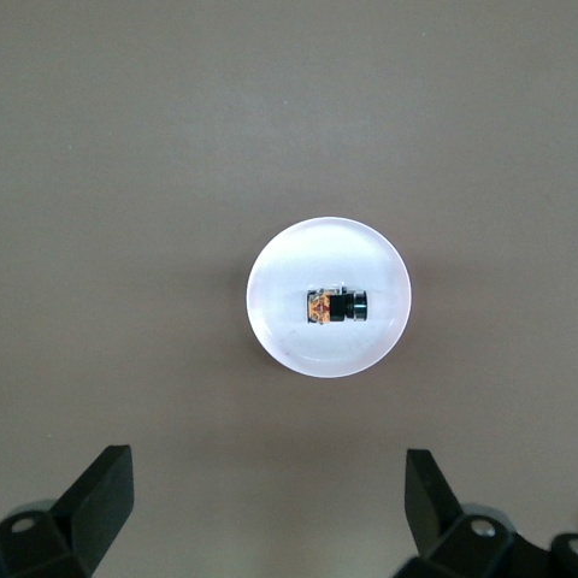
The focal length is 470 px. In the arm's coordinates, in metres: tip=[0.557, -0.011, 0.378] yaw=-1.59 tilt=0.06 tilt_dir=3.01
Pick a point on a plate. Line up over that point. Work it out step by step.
Plate: at (334, 253)
Where the gripper would land: (293, 285)
Error right in the image ≈ 0.046 m
Error up in the image ≈ 0.036 m
Image right, in the arm's axes = (cos(yaw), sin(yaw)) = (cos(-1.59), sin(-1.59)) = (-0.019, -1.000)
Image up, in the arm's axes = (-sin(yaw), cos(yaw)) = (1.000, -0.019)
Move = error right × image right + error up × image up = 0.046 × (-0.019, -1.000) + 0.036 × (1.000, -0.019) = (0.035, -0.047) m
New position = tip + move = (0.557, -0.011) + (0.035, -0.047) = (0.592, -0.058) m
Distance to move = √(0.035² + (-0.047)²) = 0.059 m
Lined up before the move (within 0.02 m)? 0.059 ≥ 0.02, so no
